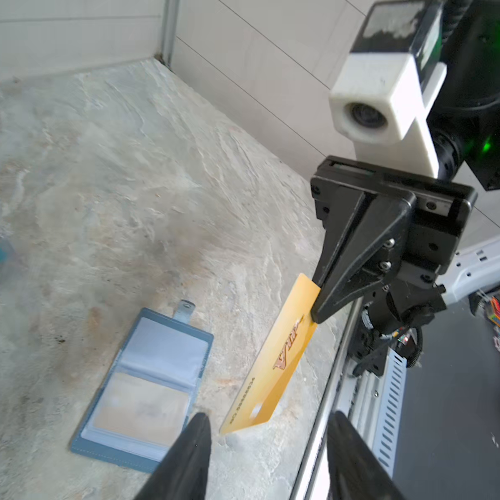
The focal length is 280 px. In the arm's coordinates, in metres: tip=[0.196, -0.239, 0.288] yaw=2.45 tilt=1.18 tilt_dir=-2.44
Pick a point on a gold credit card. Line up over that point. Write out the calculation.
Gold credit card: at (280, 355)
Spot straight below the gripper: (160, 482)
Error right in the image ≈ 0.027 m
Error up in the image ≈ 0.043 m
Image right, in the arm's axes = (cos(yaw), sin(yaw)) = (cos(2.45), sin(2.45)) = (-0.770, 0.638)
Image up, in the arm's axes = (-sin(yaw), cos(yaw)) = (-0.638, -0.770)
Move = error right · image right + error up · image up = 0.027 · (-0.770, 0.638) + 0.043 · (-0.638, -0.770) = (-0.048, -0.016) m
New position = tip + move = (0.196, -0.239) + (-0.048, -0.016) = (0.148, -0.255) m
Distance to move = √((-0.048)² + (-0.016)²) = 0.051 m
Already lined up (within 0.02 m)? 0.051 ≥ 0.02, so no
